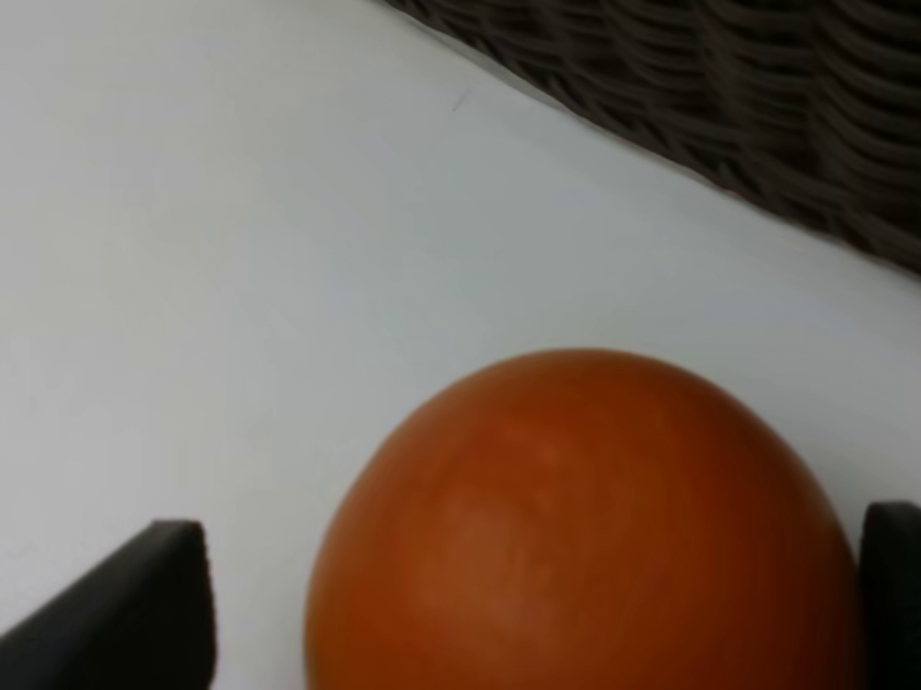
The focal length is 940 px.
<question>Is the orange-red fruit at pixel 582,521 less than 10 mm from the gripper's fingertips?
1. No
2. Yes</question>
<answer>1</answer>
